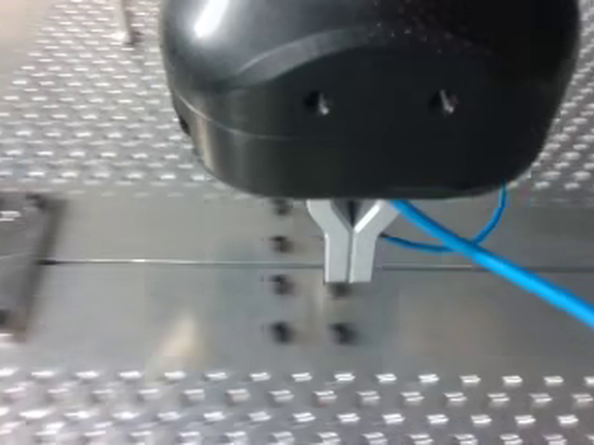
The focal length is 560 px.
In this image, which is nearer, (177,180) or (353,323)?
(353,323)

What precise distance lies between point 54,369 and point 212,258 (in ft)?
0.313

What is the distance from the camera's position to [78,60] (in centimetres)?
45.0

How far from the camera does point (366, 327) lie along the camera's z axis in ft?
0.932

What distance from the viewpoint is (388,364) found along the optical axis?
0.270 meters

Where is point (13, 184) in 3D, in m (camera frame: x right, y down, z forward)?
(-0.173, -0.023, 0.351)

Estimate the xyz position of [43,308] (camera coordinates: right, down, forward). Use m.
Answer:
(-0.128, 0.044, 0.287)

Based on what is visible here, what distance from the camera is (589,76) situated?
45.5 centimetres

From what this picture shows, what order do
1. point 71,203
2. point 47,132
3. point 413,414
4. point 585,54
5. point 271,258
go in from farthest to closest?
point 585,54, point 47,132, point 71,203, point 271,258, point 413,414

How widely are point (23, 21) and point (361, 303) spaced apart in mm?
391

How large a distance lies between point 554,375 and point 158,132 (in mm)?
284

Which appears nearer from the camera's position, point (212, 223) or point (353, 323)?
point (353, 323)

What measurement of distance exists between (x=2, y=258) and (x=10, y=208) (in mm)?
38

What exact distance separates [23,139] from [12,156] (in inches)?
0.69

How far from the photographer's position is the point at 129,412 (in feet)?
0.822

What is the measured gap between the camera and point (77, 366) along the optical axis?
0.872 feet

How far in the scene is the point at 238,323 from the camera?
0.932ft

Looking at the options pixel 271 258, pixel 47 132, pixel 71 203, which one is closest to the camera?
pixel 271 258

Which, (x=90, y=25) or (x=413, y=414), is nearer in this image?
(x=413, y=414)

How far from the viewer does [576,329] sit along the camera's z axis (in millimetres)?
286

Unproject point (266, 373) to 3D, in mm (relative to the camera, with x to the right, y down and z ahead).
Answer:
(-14, 72, 265)

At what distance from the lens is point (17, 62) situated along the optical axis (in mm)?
444

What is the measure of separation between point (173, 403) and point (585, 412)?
0.188 meters
